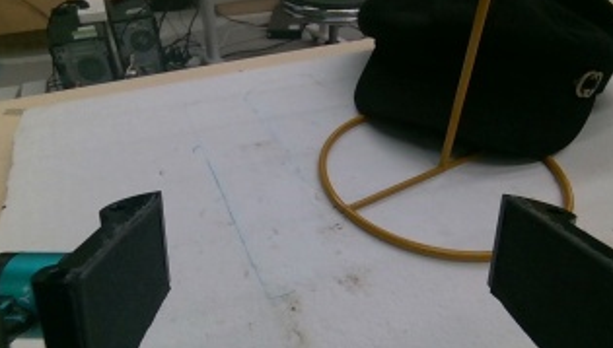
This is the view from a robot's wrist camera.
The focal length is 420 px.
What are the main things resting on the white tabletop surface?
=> A black cap and a golden-brown ring-based stand
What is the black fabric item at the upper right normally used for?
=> It is worn on the head as a hat.
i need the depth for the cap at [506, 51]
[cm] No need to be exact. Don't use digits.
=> thirty-one centimetres
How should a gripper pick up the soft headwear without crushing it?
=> Pinch the fabric or brim gently
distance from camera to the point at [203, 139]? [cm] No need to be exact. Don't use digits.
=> thirty-two centimetres
